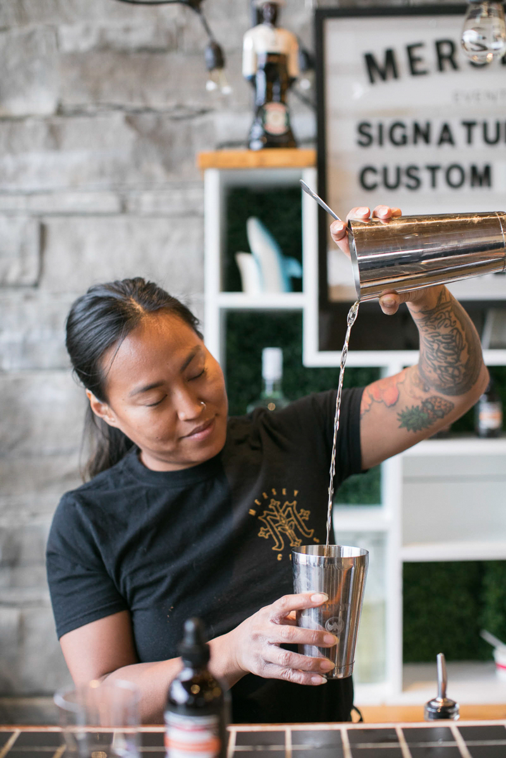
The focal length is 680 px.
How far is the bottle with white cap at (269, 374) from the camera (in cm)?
185.0
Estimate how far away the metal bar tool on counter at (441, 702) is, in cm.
86.0
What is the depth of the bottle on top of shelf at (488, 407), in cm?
183.1
